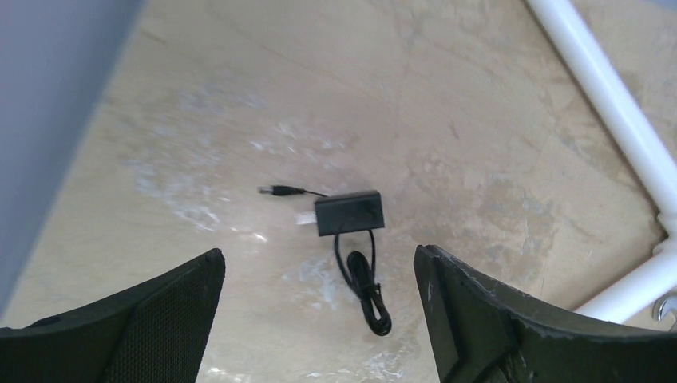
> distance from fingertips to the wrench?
~0.321 m
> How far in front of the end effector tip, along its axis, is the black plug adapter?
~0.071 m
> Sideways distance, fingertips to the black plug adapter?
right 0.012 m
